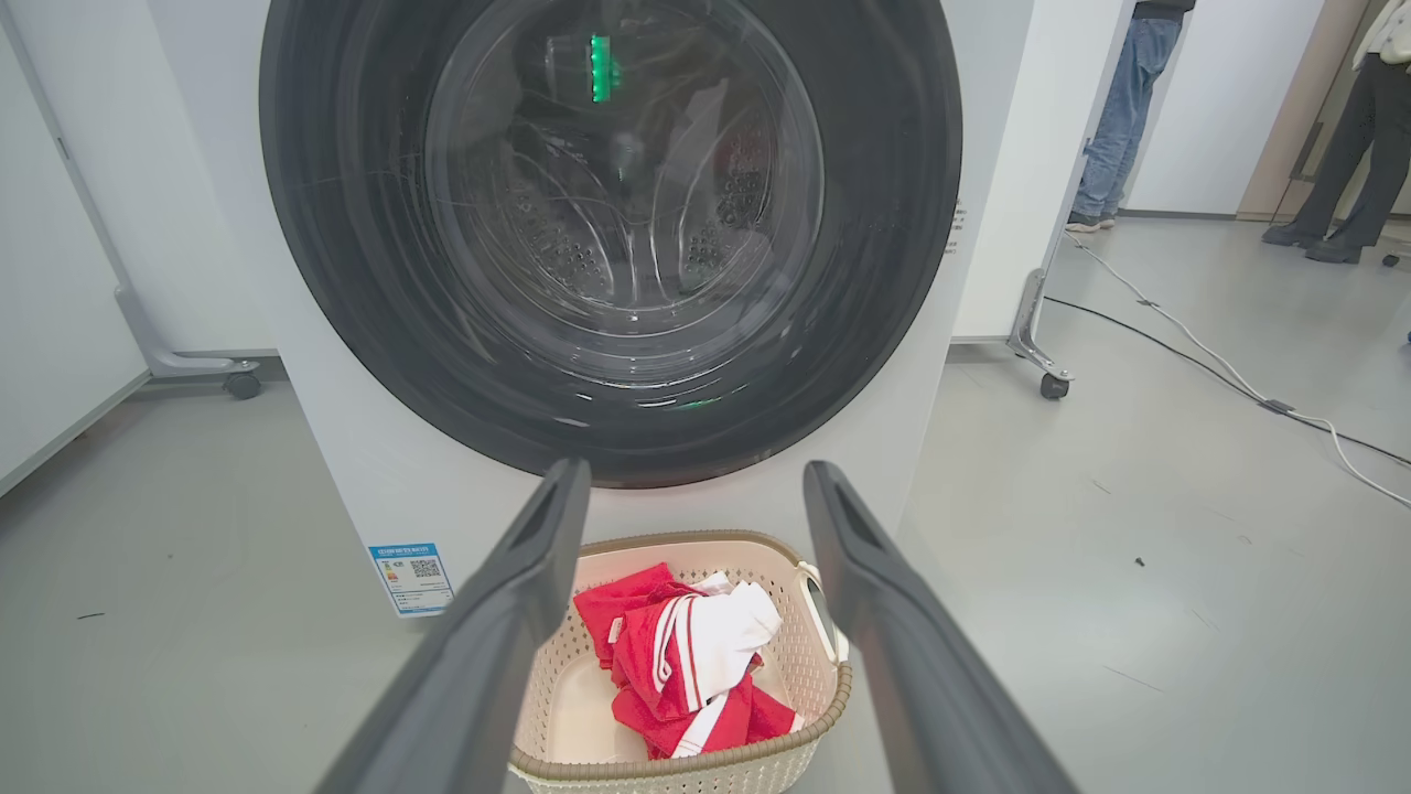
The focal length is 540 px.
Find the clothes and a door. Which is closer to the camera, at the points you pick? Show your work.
Clothes: at (682, 663), depth ≈ 47.0 cm
Door: at (331, 276), depth ≈ 37.3 cm
Comparison: 37.3 < 47.0
Closer to the camera: door
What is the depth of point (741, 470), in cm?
56.5
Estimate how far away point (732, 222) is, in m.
0.451
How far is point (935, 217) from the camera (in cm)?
39.1
